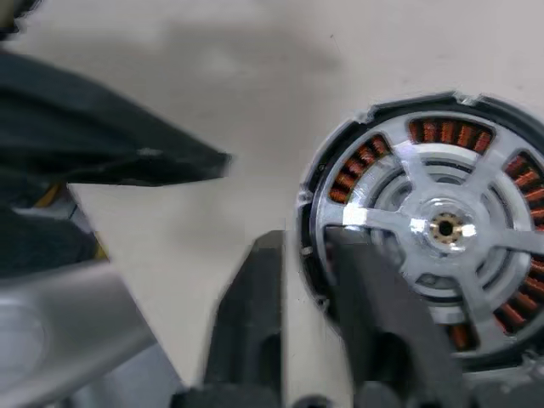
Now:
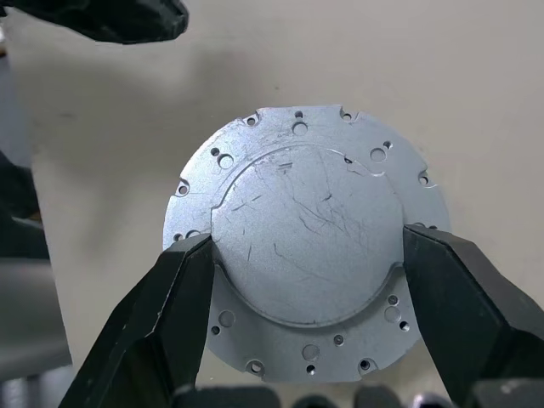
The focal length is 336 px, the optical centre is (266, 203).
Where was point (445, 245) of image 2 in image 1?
on the gripper
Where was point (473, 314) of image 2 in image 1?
on the gripper
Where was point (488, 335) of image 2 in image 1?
on the gripper
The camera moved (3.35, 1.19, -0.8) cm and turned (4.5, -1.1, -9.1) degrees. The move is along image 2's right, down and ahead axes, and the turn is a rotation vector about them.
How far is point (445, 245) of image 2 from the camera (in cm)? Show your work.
In image 1: it moves with the camera, so can't triangulate
Depth by eye: about 7.5 cm
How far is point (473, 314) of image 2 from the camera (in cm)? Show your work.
In image 1: it moves with the camera, so can't triangulate
Depth by eye: about 6.5 cm
